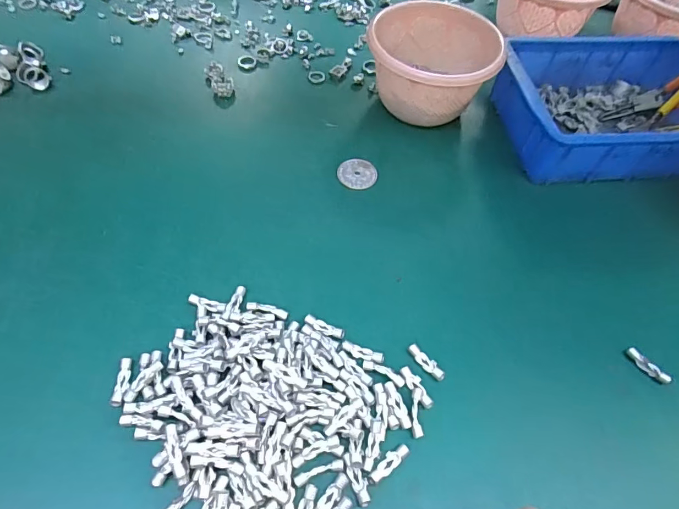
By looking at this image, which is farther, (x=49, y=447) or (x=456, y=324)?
(x=456, y=324)

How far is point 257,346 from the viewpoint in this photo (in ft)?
1.146

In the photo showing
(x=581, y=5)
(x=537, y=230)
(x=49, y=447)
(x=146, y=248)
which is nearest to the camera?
(x=49, y=447)

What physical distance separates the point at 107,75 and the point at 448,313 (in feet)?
1.629

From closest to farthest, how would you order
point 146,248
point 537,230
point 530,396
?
point 530,396
point 146,248
point 537,230

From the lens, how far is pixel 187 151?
1.557 ft

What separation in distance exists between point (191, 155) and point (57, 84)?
0.690 ft

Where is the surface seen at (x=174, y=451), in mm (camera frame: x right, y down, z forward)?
(-113, 135, 300)

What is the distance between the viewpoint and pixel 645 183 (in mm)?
501

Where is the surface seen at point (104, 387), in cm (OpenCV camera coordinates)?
(-17.8, 10.1, 33.1)

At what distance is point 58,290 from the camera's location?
0.380 m

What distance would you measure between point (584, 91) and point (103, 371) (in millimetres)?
621

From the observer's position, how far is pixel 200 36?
23.43 inches

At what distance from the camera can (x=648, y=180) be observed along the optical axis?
50.1 cm

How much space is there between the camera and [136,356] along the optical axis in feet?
1.133

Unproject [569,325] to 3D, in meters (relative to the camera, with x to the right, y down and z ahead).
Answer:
(0.208, 0.064, 0.397)

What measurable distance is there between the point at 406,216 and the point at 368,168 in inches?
2.87

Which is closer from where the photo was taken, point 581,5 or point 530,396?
point 530,396

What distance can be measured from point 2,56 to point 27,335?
0.375 meters

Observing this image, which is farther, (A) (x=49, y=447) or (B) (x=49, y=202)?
(B) (x=49, y=202)

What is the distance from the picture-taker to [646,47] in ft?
1.767

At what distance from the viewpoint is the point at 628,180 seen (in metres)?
0.499

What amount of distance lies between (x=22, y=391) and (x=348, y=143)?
380 millimetres
